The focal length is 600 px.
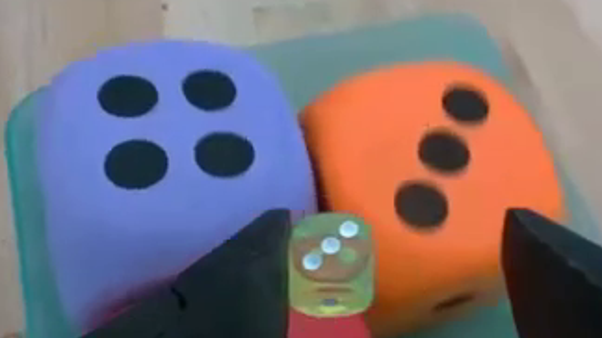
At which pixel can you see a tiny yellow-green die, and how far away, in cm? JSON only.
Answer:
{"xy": [333, 266], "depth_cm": 10.6}

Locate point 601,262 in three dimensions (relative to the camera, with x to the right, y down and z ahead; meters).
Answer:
(0.041, 0.013, 0.079)

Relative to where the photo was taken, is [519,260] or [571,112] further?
[571,112]

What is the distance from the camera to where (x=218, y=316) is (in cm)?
6.8

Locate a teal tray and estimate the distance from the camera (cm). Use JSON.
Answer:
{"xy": [456, 45], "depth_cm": 23.4}

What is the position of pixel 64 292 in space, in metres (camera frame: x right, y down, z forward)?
(-0.066, 0.034, 0.173)

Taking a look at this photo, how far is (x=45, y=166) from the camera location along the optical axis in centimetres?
17.2

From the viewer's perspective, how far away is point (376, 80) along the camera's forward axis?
20.2cm

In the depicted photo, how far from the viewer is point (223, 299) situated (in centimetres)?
7.2

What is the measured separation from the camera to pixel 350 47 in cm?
22.8

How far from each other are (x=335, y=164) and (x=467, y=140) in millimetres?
44

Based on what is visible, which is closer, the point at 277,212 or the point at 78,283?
the point at 277,212

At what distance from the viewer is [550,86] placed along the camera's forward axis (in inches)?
12.27

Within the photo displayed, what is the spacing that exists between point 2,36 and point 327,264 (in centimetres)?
26.2

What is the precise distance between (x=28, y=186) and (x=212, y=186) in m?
0.060

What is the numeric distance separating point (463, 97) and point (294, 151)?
62 mm

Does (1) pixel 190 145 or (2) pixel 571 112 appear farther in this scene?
(2) pixel 571 112

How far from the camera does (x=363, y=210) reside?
0.180 metres

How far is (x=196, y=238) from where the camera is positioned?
0.166 m
